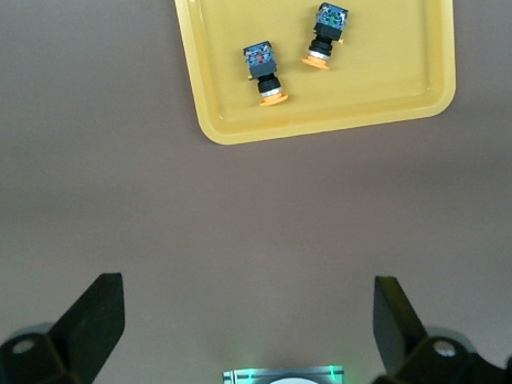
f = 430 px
Lining my fingers up with the yellow tray @ (205,29) takes a sideways move of 8.2 cm left.
The z-distance from the camera to the yellow tray @ (205,29) is 54.7 cm.
In the end effector frame, the vertical misalignment between the approach axis and the yellow tray @ (205,29) is 14.4 cm up.
